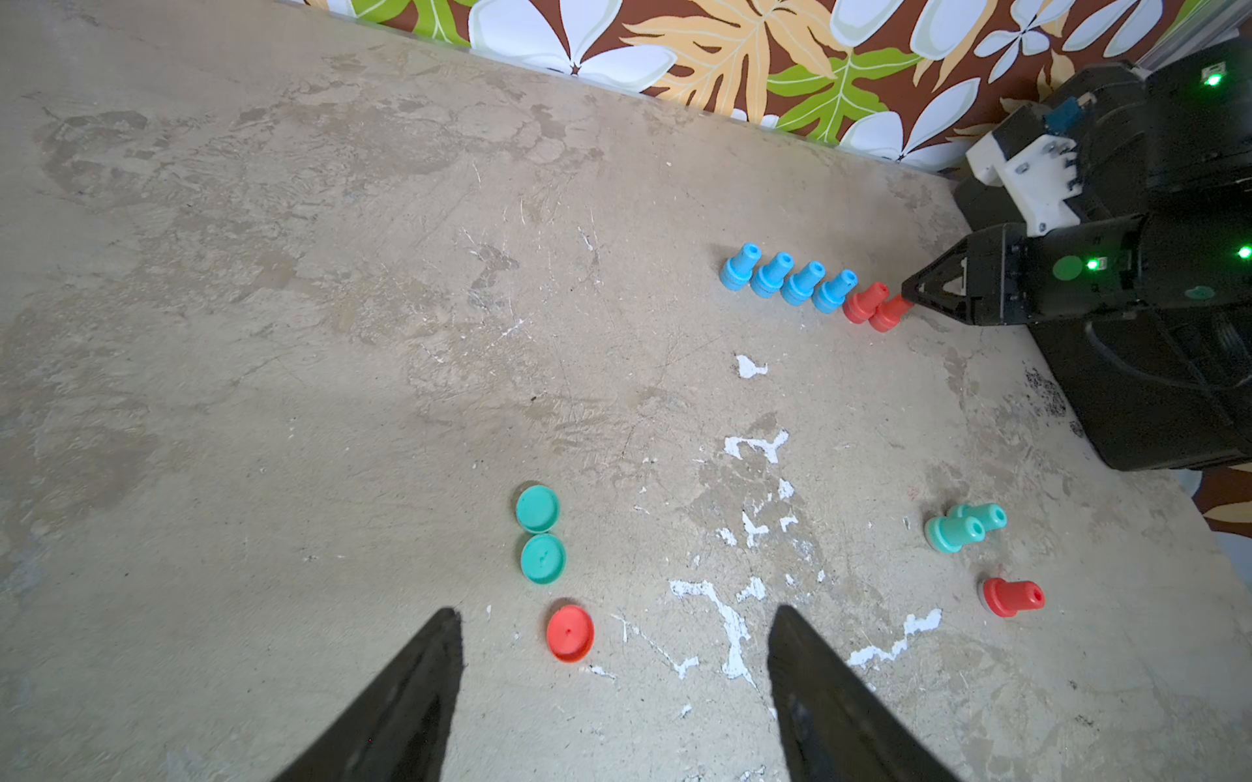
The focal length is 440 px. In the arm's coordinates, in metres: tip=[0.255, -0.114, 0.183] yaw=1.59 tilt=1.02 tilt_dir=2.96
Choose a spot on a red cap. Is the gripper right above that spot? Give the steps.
Red cap: pixel (570, 631)
Where the gripper would land: (523, 646)
Error right in the picture ≈ 0.025 m
Error up in the picture ≈ 0.007 m
Picture right, in the arm's axes = (cos(yaw), sin(yaw)) = (cos(1.59), sin(1.59)) = (-0.019, 1.000)
Picture up, in the arm's axes = (-sin(yaw), cos(yaw)) = (-1.000, -0.019)
Move = error right × picture right + error up × picture up = 0.025 × (-0.019, 1.000) + 0.007 × (-1.000, -0.019) = (-0.007, 0.025) m
Target = tip + move = (0.255, -0.114) + (-0.007, 0.025) = (0.248, -0.089) m
Distance to move = √((-0.007)² + 0.025²) = 0.026 m
Lined up (within 0.02 m)? 0.026 ≥ 0.02, so no
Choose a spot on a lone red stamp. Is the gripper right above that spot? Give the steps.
Lone red stamp: pixel (1012, 596)
Where the gripper would land: (523, 646)
Error right in the picture ≈ 0.352 m
Error up in the picture ≈ 0.030 m
Picture right, in the arm's axes = (cos(yaw), sin(yaw)) = (cos(1.59), sin(1.59)) = (-0.019, 1.000)
Picture up, in the arm's axes = (-sin(yaw), cos(yaw)) = (-1.000, -0.019)
Move = error right × picture right + error up × picture up = 0.352 × (-0.019, 1.000) + 0.030 × (-1.000, -0.019) = (-0.037, 0.351) m
Target = tip + move = (0.255, -0.114) + (-0.037, 0.351) = (0.218, 0.237) m
Distance to move = √((-0.037)² + 0.351²) = 0.353 m
Lined up (within 0.02 m)? 0.353 ≥ 0.02, so no
